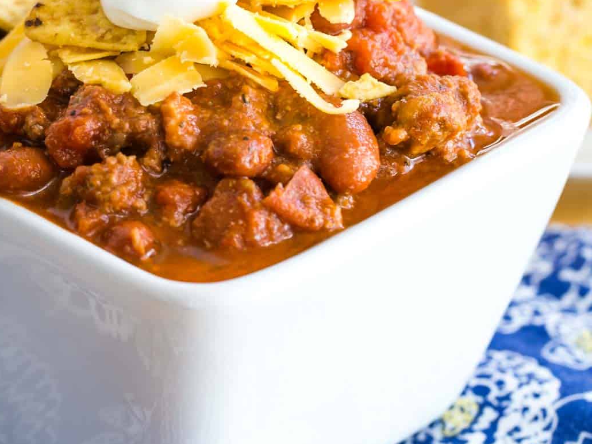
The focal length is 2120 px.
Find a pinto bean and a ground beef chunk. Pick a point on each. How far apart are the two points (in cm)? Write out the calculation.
Pinto bean: pixel (15, 169), depth ≈ 37.1 cm
Ground beef chunk: pixel (104, 129), depth ≈ 37.9 cm
Difference in the image plane ≈ 1.6 cm
Depth difference = 37.9 - 37.1 = 0.8 cm
Straight-line distance = sqrt(difference in the image plane^2 + depth difference^2) = sqrt(1.6^2 + 0.8^2) = 1.8 cm
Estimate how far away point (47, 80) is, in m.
0.390
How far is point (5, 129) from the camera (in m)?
0.386
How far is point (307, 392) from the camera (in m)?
0.383
